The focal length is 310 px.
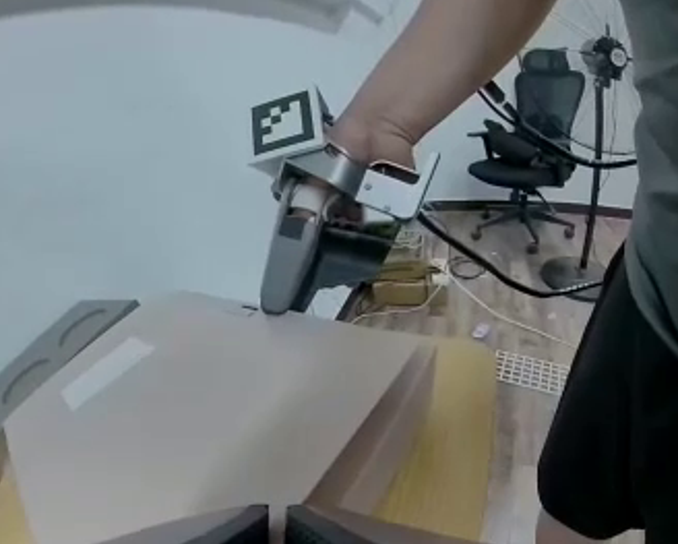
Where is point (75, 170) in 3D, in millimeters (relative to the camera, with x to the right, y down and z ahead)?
(-446, -211, 442)

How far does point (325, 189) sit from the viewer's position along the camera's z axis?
25.4 centimetres

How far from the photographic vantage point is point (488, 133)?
1.971m

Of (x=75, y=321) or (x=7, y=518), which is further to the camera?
(x=75, y=321)

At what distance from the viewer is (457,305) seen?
58.86 inches

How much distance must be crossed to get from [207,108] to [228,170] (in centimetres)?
17.0

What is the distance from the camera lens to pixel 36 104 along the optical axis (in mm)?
371

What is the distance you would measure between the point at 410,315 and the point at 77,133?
1383 millimetres

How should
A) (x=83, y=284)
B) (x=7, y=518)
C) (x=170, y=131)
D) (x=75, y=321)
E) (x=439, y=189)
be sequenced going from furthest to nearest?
(x=439, y=189) → (x=170, y=131) → (x=83, y=284) → (x=75, y=321) → (x=7, y=518)

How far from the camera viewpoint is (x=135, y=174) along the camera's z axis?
0.557 m

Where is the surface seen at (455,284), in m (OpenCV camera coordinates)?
(0.607, 0.049, 1.645)

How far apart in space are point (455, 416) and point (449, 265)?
1.678 meters

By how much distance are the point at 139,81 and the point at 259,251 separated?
541mm

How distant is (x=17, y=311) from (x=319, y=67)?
147.6 centimetres

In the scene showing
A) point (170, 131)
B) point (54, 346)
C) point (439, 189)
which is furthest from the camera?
point (439, 189)

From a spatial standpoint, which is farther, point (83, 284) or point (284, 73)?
point (284, 73)

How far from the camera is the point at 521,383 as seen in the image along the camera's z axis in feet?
3.414

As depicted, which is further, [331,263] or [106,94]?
[106,94]

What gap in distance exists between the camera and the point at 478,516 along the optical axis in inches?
5.60

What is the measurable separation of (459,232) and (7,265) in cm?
226.8

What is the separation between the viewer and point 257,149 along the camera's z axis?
9.89 inches

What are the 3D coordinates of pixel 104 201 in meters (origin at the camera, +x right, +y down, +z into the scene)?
(-0.423, -0.156, 0.492)

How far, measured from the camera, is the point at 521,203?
2.032 meters
